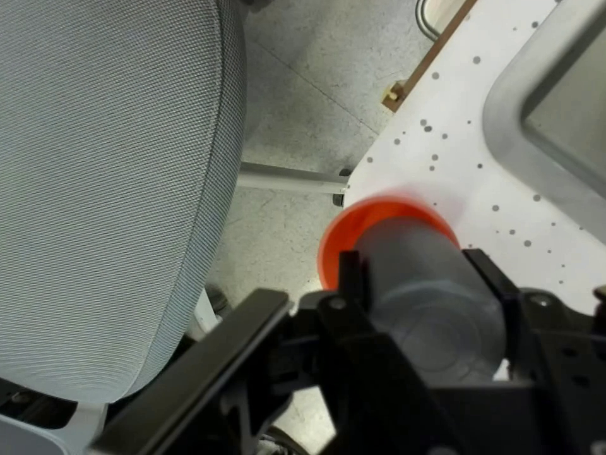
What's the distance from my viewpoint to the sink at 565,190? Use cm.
19 centimetres.
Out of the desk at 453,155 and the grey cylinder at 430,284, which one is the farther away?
The desk.
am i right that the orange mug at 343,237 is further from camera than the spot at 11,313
No.
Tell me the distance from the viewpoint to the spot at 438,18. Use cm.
30 centimetres.
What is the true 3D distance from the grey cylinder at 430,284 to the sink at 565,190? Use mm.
106 millimetres.
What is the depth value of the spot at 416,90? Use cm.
20 centimetres.
